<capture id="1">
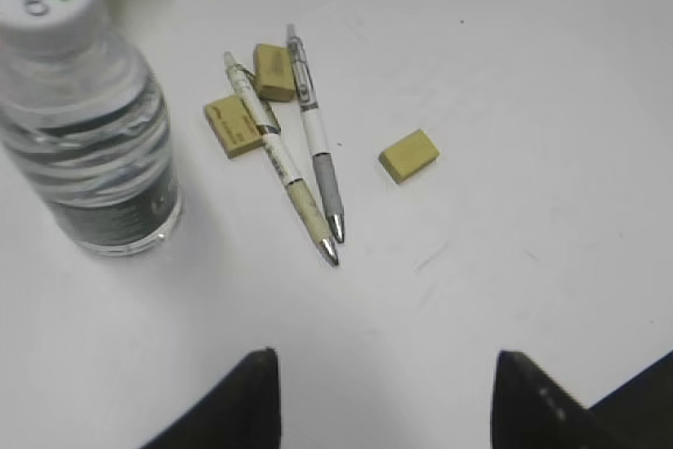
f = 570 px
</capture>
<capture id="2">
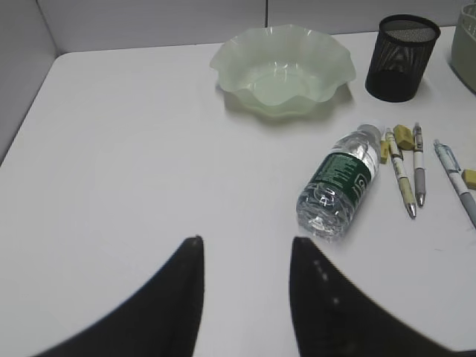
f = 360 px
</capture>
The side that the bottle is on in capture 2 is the right.
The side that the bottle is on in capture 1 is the left.
